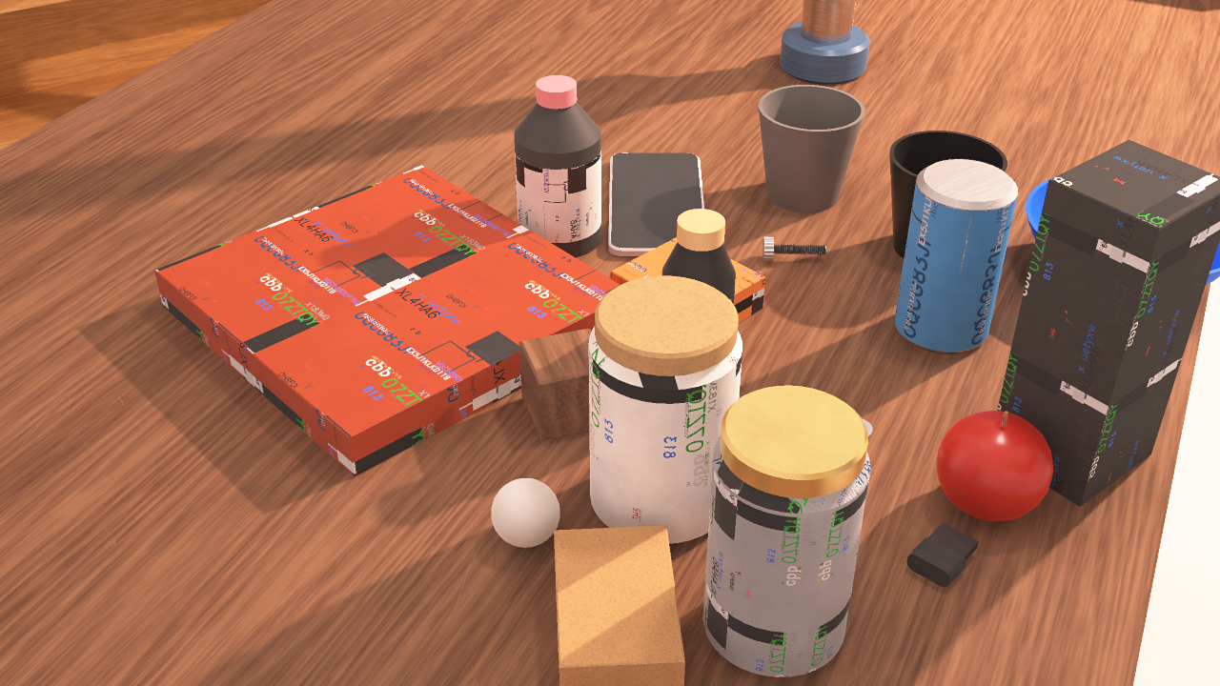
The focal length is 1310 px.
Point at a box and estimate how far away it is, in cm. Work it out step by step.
Pixel: (617, 608)
Opposite edges: (556, 610), (676, 605)
Apparent span = √((676 - 556)² + (610 - 605)²) = 120 px
Physical span ≈ 6.3 cm
Depth = focal length · physical span / apparent span = 1310 · 6.3 / 120 = 68.8 cm
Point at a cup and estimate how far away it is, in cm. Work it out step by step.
Pixel: (803, 153)
Opposite edges: (812, 85), (812, 211)
Apparent span = 211 - 85 = 126 px
Physical span ≈ 10.8 cm
Depth = focal length · physical span / apparent span = 1310 · 10.8 / 126 = 112.3 cm
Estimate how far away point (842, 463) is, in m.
0.610
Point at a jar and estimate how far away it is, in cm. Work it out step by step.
Pixel: (660, 401)
Opposite edges: (665, 276), (665, 525)
Apparent span = 525 - 276 = 249 px
Physical span ≈ 14.1 cm
Depth = focal length · physical span / apparent span = 1310 · 14.1 / 249 = 74.2 cm
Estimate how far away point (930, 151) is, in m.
1.024
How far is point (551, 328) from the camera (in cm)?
88.7
